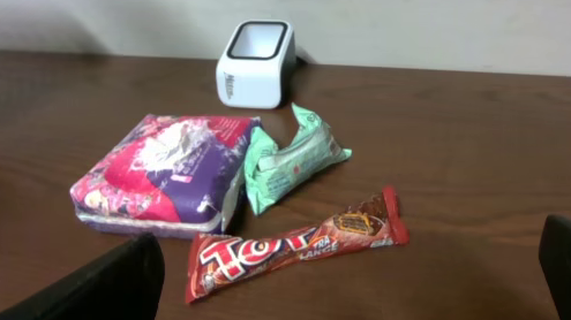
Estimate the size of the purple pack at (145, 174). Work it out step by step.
True size ≈ 12.7 cm
Edge pixels: (88, 173), (244, 178)
Size in pixels = √((244 - 88)² + (178 - 173)²) = 156 px
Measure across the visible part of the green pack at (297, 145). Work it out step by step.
True size ≈ 9.0 cm
Edge pixels: (246, 178), (327, 126)
Size in pixels = √((327 - 246)² + (178 - 126)²) = 96 px
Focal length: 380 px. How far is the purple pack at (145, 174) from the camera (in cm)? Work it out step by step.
Depth = focal length × true size / size in pixels = 380 × 12.7 / 156 = 30.9 cm
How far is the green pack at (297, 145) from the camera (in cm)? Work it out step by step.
Depth = focal length × true size / size in pixels = 380 × 9.0 / 96 = 35.6 cm
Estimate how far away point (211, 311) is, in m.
0.256
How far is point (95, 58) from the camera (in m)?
0.678
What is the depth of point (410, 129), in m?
0.447
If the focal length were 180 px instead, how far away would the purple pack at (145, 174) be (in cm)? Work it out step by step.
Depth = focal length × true size / size in pixels = 180 × 12.7 / 156 = 14.7 cm
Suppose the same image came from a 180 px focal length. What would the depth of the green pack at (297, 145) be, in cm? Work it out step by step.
Depth = focal length × true size / size in pixels = 180 × 9.0 / 96 = 16.9 cm
